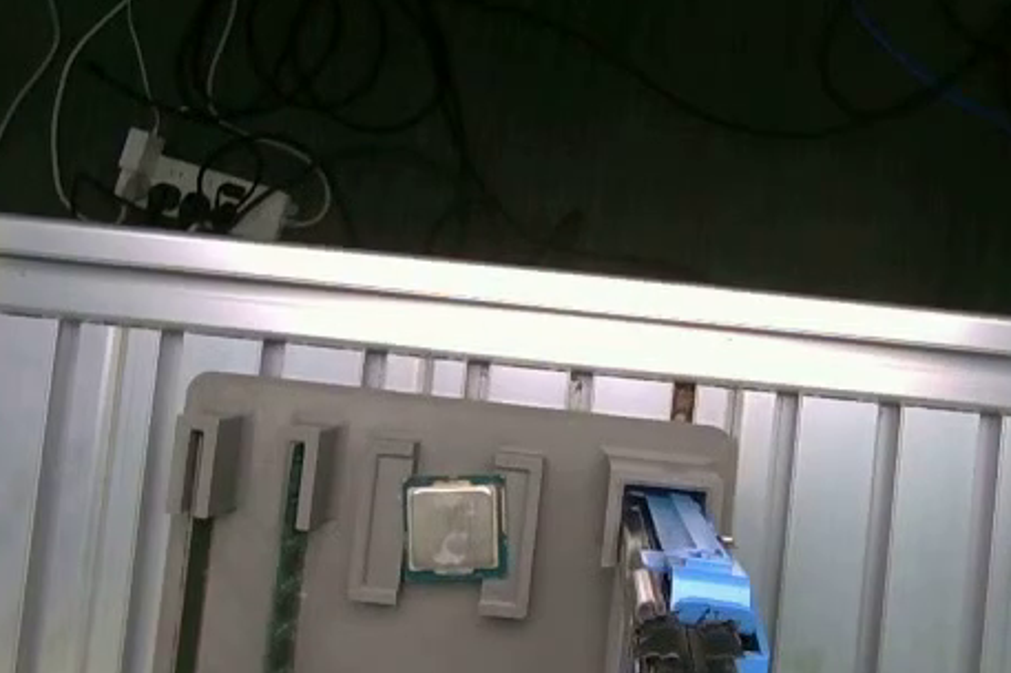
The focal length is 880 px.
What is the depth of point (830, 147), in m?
1.147
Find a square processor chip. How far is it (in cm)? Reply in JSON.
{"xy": [450, 527], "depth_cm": 31.3}
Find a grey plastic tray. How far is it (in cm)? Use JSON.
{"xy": [554, 654], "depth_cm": 32.3}
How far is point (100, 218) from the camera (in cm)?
116.6
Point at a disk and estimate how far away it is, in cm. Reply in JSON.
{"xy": [693, 574], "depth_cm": 18.4}
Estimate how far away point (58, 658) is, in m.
0.328
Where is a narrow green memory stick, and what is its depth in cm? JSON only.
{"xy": [288, 592], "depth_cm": 31.0}
